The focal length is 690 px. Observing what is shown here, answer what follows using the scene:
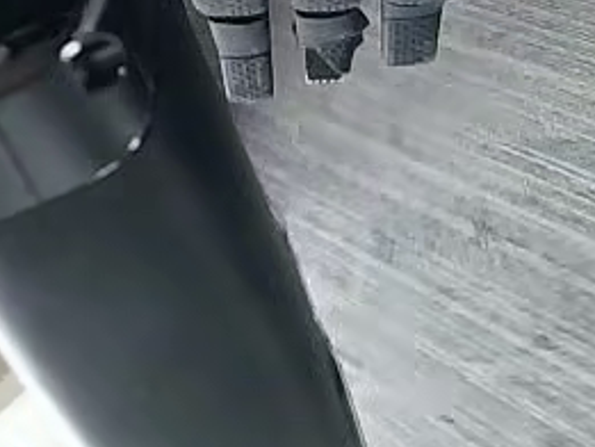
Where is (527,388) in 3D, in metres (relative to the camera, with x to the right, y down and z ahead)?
(0.262, 0.187, 0.863)

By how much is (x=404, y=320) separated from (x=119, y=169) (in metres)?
0.878

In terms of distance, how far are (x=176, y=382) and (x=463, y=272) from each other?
770mm

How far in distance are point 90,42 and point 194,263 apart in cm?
2.8

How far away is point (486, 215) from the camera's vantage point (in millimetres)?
771

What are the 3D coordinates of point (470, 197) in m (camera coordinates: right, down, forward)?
(0.184, -0.030, 0.770)

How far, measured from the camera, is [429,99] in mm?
737

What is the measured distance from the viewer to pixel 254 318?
8.4 cm

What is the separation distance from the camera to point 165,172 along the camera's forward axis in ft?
0.227

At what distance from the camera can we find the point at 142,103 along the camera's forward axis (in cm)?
6.5

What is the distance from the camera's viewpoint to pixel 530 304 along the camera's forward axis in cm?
79.9

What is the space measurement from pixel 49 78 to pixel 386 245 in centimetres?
82.7

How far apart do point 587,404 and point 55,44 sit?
863mm

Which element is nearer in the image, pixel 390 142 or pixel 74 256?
pixel 74 256

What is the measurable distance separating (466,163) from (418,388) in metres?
0.360

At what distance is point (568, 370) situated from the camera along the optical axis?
0.816m

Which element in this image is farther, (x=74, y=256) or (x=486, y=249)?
(x=486, y=249)

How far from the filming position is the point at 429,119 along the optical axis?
2.460 feet

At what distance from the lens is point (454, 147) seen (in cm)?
74.9

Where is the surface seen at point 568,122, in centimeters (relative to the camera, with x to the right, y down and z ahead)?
(25.3, -9.8, 67.5)
